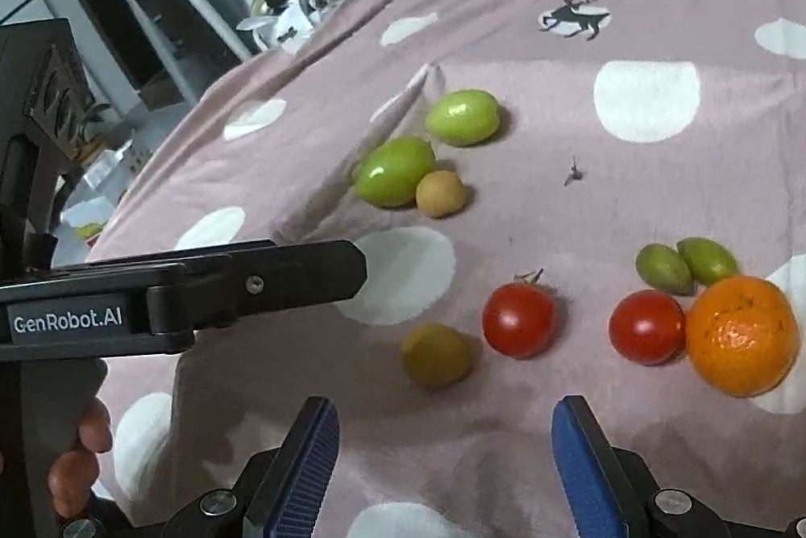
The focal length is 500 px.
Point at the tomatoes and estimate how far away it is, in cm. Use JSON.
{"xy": [520, 319], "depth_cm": 19.4}
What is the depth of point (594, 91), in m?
0.29
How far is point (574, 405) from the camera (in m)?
0.11
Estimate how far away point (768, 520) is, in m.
0.11
